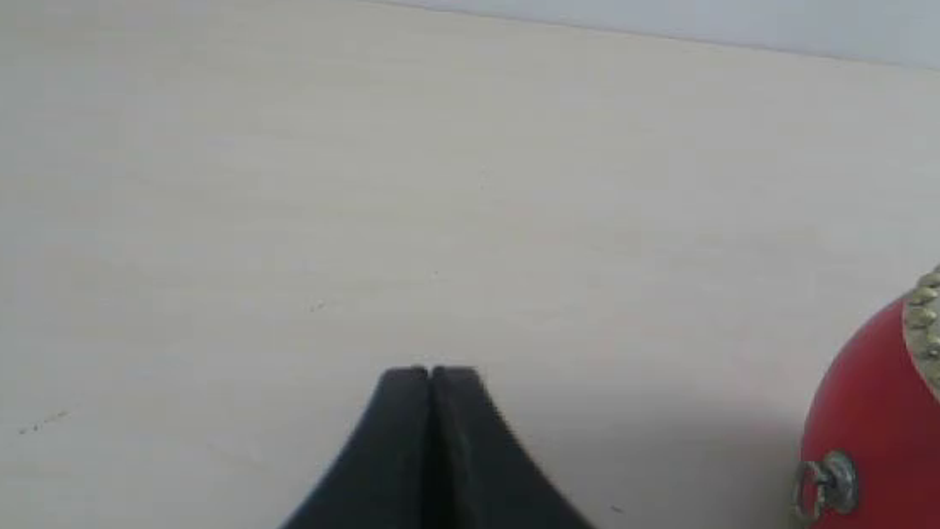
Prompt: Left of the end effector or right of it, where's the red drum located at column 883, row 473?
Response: Right

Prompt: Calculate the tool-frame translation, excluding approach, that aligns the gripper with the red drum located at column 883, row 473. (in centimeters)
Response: 12.5 centimeters right, then 7.8 centimeters down

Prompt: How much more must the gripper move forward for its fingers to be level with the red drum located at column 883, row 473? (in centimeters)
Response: 9.1 centimeters

